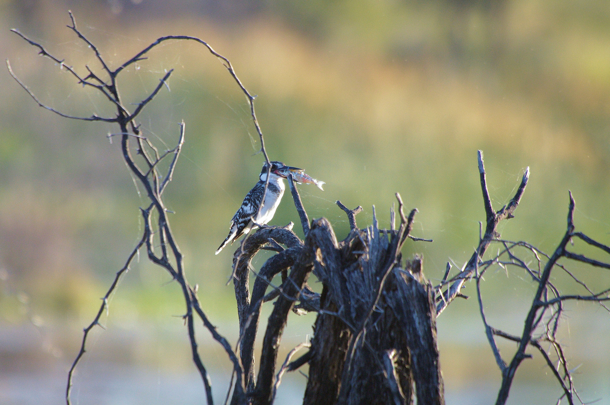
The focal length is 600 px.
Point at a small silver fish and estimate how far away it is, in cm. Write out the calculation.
Location: (305, 179)
Opposite edges: (287, 171), (323, 188)
Size in pixels = sqrt((323 - 287)^2 + (188 - 171)^2) = 40 px
Physical size ≈ 8.4 cm
Depth = focal length * physical size / size in pixels = 600 * 8.4 / 40 = 126.0 cm
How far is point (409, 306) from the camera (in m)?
0.717
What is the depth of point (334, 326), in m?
0.756
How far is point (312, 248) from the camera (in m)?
0.762
